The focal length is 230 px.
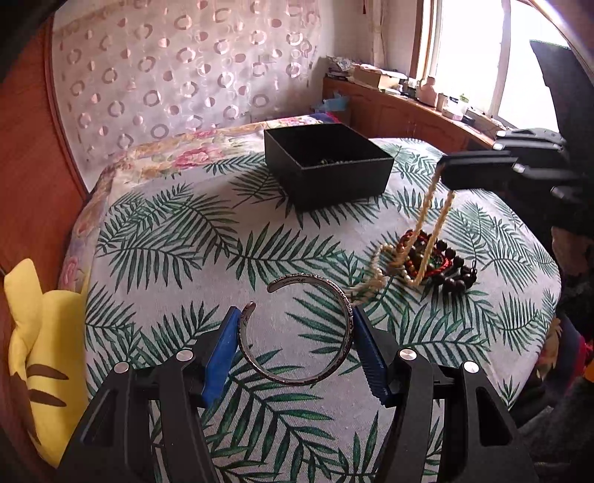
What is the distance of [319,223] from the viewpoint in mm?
243

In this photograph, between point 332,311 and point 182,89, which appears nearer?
point 332,311

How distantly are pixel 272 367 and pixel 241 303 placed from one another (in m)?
0.058

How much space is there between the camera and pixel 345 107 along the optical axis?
5.371 feet

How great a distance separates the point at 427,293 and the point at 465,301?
0.049m

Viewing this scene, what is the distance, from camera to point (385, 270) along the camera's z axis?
0.205m

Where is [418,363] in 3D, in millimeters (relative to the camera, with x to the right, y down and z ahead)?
(44, 40, 67)

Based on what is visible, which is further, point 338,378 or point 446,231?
point 446,231

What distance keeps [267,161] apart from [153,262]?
204 mm

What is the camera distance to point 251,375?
0.142m

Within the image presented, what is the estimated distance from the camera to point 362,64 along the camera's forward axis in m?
1.374

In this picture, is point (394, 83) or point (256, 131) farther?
point (394, 83)

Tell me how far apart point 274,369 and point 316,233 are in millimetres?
138

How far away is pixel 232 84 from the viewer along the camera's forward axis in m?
1.495

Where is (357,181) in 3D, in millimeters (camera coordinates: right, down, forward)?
(70, -83, 248)

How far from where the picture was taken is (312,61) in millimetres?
1575

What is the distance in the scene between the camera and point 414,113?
1.176 metres

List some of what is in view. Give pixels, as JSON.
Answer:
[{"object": "silver cuff bangle", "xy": [297, 331]}, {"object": "cream bead strand", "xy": [440, 226]}]
